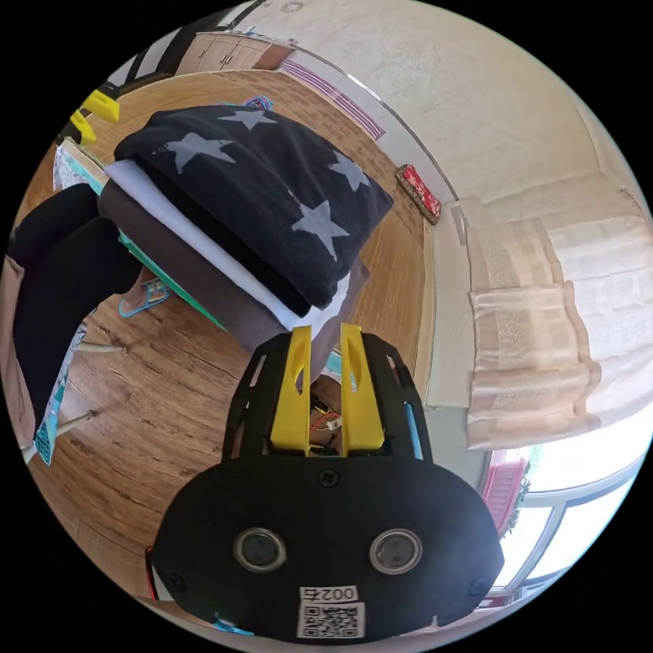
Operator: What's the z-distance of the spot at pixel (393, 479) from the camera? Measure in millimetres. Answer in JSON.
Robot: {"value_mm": 43}
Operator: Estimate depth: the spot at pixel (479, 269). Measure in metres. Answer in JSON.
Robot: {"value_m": 0.996}
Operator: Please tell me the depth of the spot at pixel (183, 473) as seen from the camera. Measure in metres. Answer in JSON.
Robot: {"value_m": 0.564}
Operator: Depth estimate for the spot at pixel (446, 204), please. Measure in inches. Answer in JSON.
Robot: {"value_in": 60.1}
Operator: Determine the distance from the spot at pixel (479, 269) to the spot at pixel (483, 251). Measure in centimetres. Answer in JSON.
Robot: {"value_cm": 18.7}
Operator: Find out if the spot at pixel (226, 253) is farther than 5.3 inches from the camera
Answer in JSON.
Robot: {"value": true}
